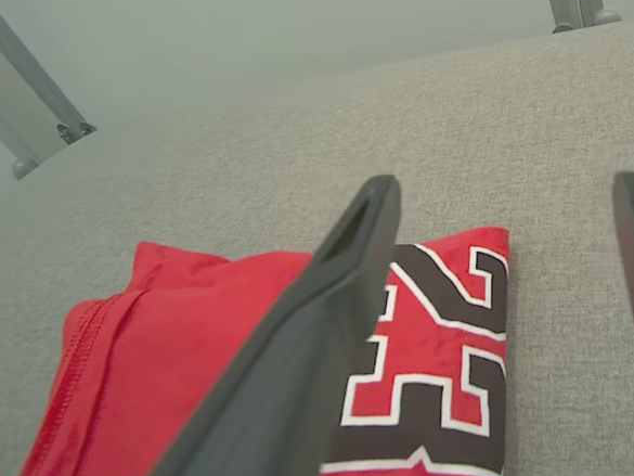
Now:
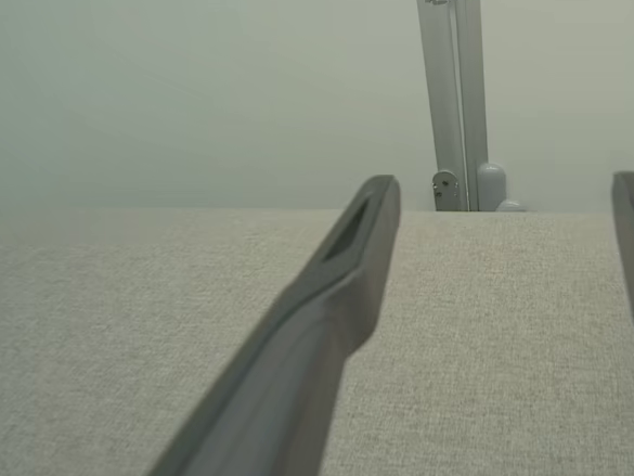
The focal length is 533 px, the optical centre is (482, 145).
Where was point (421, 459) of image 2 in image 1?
[615, 155]
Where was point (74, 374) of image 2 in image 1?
[322, 160]
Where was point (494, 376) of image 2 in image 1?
out of view
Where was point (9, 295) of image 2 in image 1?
[249, 132]
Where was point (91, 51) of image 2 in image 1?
out of view
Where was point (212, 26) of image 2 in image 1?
out of view
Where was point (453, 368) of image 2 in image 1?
[625, 103]
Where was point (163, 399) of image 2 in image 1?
[397, 159]
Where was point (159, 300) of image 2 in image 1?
[367, 111]
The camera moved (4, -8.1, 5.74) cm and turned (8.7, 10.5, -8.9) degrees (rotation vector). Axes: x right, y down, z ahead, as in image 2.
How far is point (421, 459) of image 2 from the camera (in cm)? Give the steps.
Match in image 1: (615, 155)
Lens distortion: small
Corrected for the turn = (615, 155) rotated by (-8.7, -10.5, 8.9) degrees = (507, 248)
Disparity in y = 248 - 459 = -211 px
Pixels from centre = 248 - 145 = 103 px
Depth = (focal length * move down - pixels from centre * move ahead) / disparity = (533 * (-8.1) - 103 * 5.74) / (-211) = (-4317.3 - 591.22) / (-211) = -4908.52 / (-211) = 23.3 cm
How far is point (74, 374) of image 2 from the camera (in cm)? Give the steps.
Match in image 1: (322, 160)
Lens distortion: too large to triangulate
Estimated depth ~ 27.8 cm
